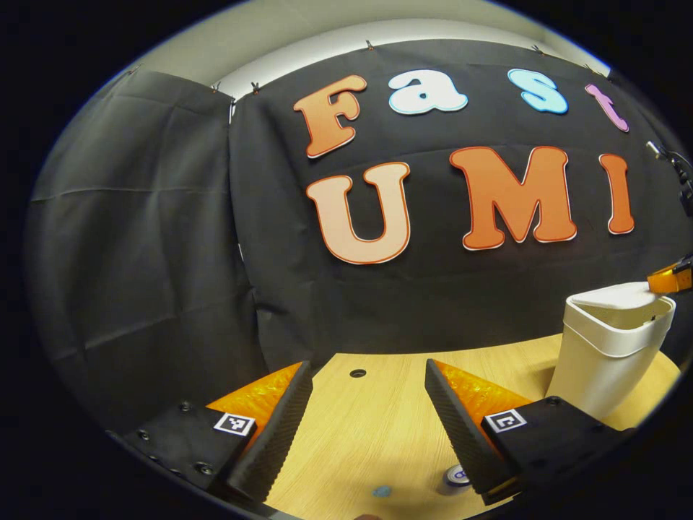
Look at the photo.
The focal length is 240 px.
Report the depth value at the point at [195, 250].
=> Approximately 62.4cm.
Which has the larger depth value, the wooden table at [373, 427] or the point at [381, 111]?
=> The point at [381, 111].
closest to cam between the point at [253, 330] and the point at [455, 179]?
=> The point at [455, 179].
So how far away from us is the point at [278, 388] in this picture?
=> Approximately 11.0cm.
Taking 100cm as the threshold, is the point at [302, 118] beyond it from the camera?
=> No.
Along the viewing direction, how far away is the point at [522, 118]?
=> Approximately 38.7cm.
